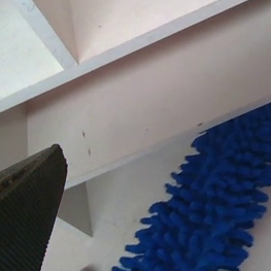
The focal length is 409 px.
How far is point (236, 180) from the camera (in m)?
0.36
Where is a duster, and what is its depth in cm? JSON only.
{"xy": [198, 232], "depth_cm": 34.0}
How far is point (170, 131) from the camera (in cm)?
38.8
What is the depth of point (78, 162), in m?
0.40
